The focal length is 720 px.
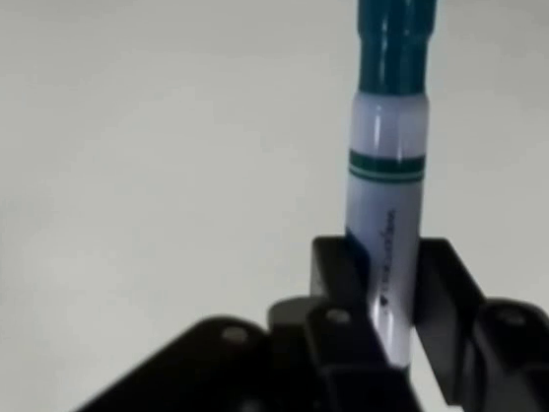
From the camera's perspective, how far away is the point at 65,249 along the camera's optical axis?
1.954 ft

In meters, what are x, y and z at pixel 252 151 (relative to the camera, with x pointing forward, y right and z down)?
(0.604, -0.019, -0.046)

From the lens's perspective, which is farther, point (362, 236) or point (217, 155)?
point (217, 155)

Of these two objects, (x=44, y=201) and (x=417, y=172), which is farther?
(x=44, y=201)

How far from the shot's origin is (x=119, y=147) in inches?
22.92

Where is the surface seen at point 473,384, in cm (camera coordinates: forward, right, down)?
(12.7, 3.5, 3.1)

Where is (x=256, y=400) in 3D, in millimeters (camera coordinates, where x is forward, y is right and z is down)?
(119, -3, 32)

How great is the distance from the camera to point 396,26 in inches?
5.73

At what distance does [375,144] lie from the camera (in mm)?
153

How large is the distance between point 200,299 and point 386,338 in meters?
0.480

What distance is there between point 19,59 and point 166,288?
222mm

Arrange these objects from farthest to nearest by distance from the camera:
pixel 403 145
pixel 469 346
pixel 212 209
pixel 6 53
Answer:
pixel 212 209, pixel 6 53, pixel 403 145, pixel 469 346

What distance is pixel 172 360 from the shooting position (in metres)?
0.112

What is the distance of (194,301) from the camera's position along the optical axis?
0.627 m

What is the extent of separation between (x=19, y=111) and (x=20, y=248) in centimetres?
11.3

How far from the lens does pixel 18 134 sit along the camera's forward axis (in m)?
0.564

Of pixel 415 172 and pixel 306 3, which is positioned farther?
pixel 306 3

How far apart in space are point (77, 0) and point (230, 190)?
19.3 centimetres

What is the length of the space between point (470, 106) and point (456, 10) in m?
0.081

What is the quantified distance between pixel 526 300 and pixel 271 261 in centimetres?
24.2

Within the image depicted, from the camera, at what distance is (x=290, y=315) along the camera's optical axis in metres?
0.137

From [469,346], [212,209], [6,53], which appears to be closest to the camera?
[469,346]

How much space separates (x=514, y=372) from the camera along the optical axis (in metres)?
0.107
